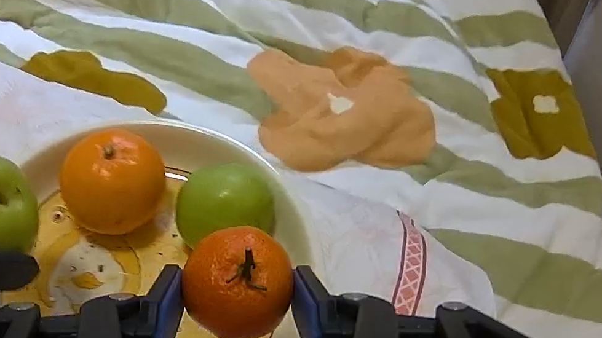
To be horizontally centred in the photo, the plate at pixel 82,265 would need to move right.
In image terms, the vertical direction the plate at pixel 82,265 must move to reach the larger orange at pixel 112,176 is up.
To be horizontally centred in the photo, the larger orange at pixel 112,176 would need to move right.
